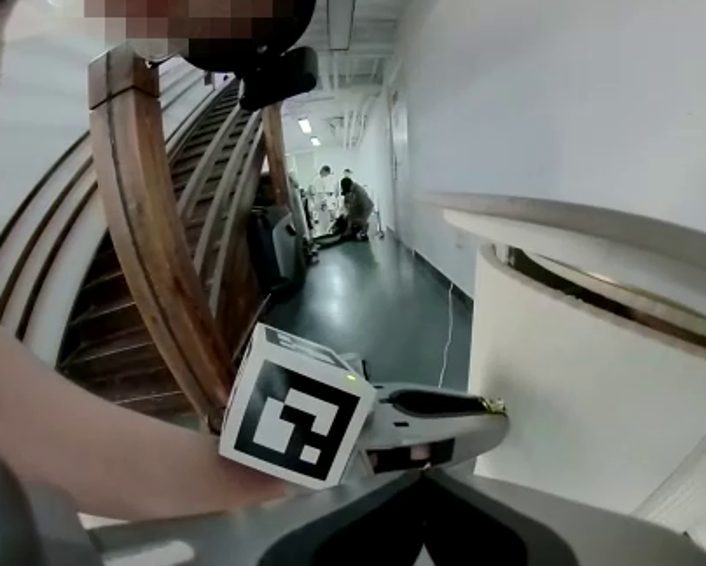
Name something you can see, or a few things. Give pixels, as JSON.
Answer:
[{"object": "wooden stair rail", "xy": [152, 257]}]

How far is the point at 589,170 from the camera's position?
0.550 meters

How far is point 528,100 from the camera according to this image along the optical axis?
0.771 metres

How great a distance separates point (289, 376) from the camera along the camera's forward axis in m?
0.134

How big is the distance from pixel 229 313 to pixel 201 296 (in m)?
0.526

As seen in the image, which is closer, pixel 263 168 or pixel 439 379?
pixel 439 379

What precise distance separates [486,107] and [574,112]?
0.592m

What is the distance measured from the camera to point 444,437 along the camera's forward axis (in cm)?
14.3

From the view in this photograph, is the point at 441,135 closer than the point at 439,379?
No

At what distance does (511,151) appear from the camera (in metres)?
0.935

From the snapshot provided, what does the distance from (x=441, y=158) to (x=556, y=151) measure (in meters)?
1.148

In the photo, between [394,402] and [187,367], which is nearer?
[394,402]

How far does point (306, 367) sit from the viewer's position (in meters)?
0.134

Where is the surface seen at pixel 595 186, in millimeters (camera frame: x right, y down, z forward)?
(645, -316, 538)

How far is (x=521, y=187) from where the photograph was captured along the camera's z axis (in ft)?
2.940

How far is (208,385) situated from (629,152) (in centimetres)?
149.2

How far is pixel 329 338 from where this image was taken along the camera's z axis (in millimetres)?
1575

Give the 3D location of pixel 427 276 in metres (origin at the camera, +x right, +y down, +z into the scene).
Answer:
(0.632, -0.065, 2.225)
